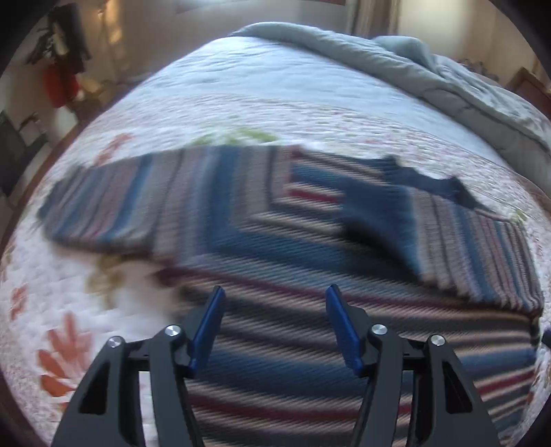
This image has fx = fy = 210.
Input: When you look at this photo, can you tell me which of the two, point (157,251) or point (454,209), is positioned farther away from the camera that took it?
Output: Point (454,209).
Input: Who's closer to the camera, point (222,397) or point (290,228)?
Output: Point (222,397).
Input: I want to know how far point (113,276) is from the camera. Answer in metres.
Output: 0.163 meters.
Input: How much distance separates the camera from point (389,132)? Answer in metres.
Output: 0.334 meters.
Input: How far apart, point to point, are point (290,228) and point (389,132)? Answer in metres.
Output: 0.315 meters.
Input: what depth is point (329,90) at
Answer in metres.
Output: 0.442 meters.
